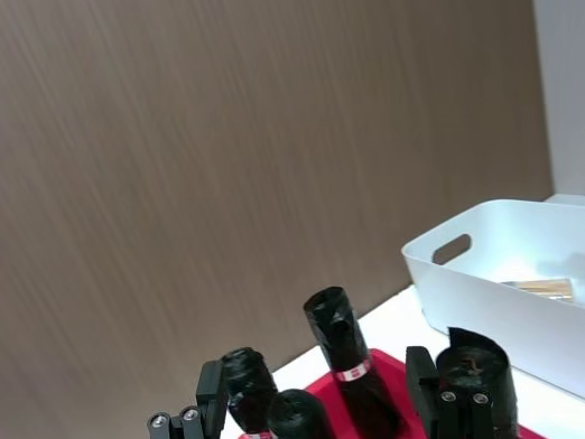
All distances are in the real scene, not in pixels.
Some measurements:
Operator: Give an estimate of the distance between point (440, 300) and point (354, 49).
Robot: 35.3 cm
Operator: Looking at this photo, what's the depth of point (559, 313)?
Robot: 39.2 cm
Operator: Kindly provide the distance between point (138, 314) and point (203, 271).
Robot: 8.8 cm
